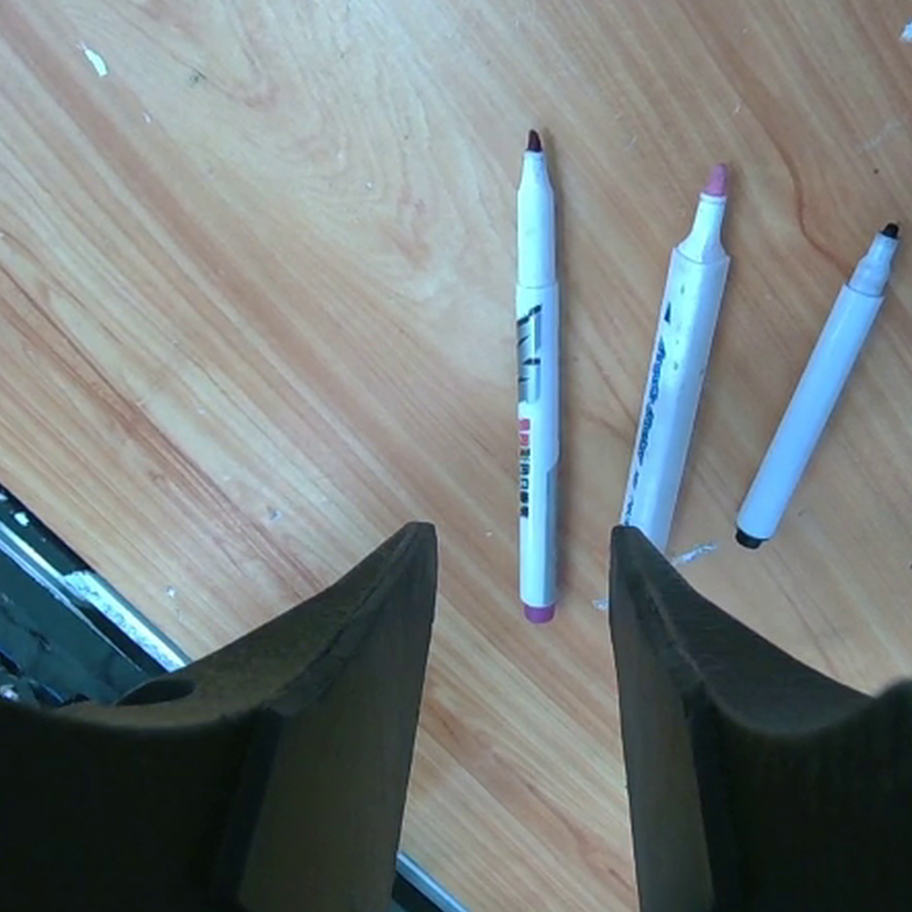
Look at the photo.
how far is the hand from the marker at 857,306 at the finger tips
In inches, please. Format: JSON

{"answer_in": 3.5}

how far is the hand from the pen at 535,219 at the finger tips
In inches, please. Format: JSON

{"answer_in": 2.9}

